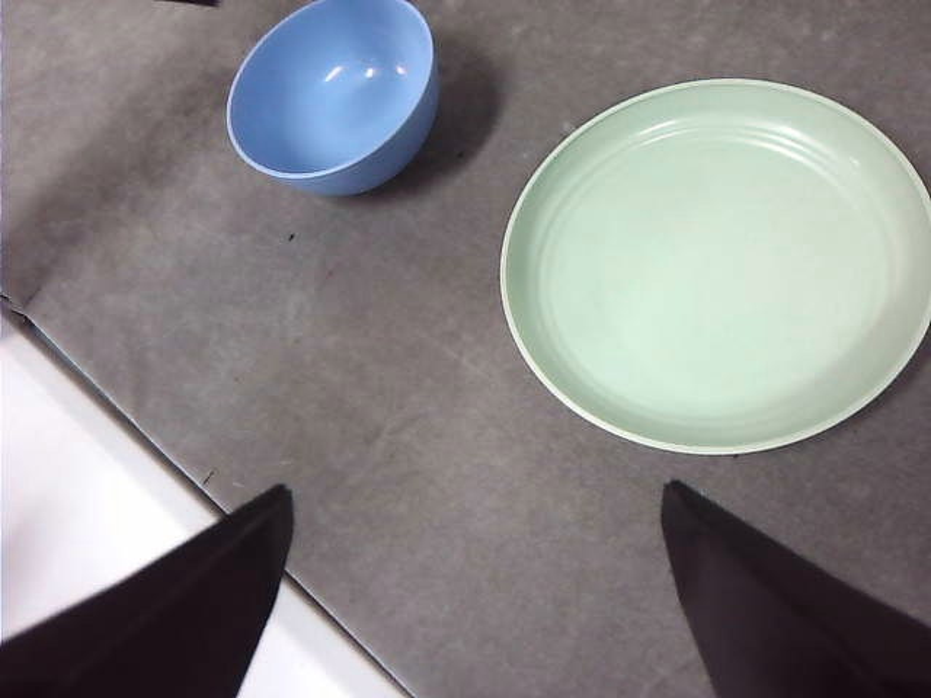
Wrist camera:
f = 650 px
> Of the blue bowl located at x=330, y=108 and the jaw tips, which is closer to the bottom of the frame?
the jaw tips
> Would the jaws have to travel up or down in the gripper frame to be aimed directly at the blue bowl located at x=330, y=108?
up
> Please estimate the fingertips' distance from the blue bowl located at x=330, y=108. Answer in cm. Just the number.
38.9
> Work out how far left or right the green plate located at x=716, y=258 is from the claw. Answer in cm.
right: 12.2
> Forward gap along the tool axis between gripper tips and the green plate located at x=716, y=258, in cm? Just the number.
22.5
